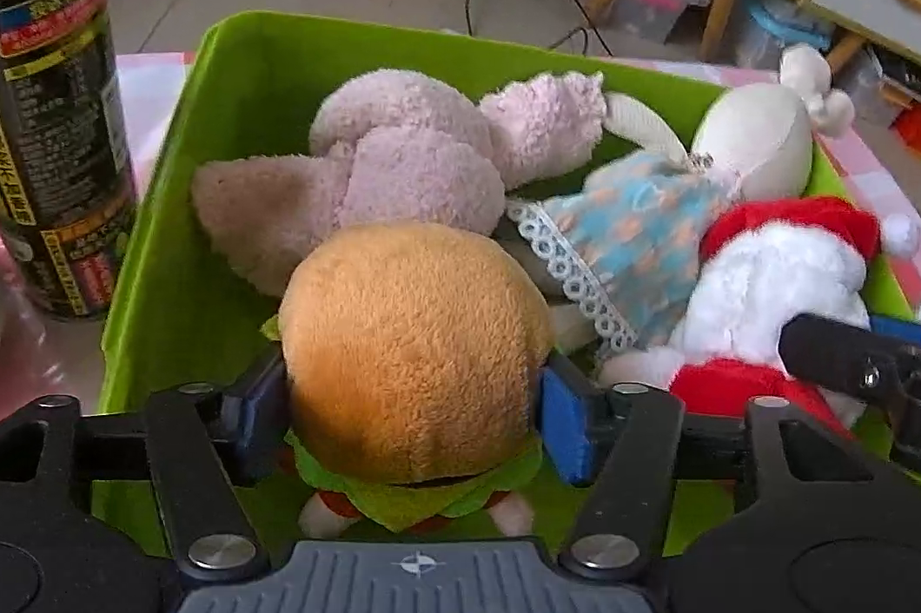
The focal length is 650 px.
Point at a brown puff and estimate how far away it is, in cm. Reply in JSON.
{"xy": [416, 335], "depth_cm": 12.3}
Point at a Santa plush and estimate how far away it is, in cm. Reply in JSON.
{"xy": [778, 260], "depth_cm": 16.7}
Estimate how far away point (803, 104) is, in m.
0.24
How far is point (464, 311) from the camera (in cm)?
12.7
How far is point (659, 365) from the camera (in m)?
0.18
